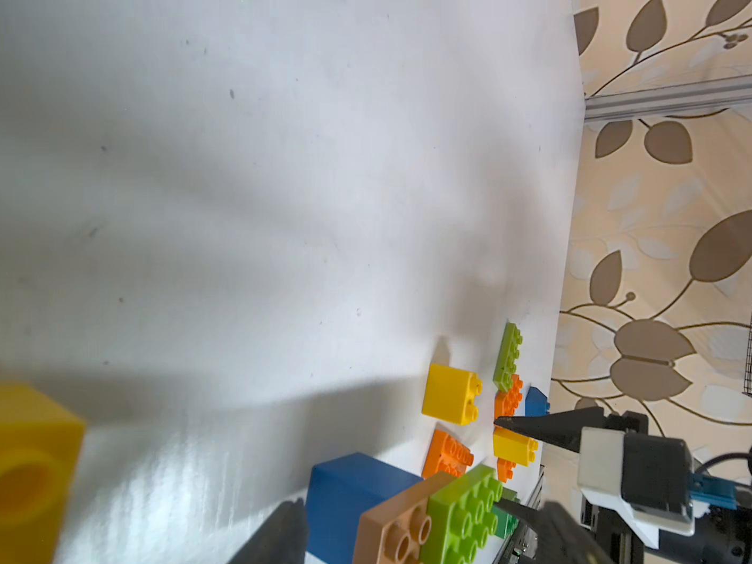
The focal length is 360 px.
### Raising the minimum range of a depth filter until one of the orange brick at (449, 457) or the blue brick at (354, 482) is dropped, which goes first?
the blue brick

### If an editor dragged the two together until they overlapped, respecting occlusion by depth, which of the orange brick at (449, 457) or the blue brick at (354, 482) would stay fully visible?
the blue brick

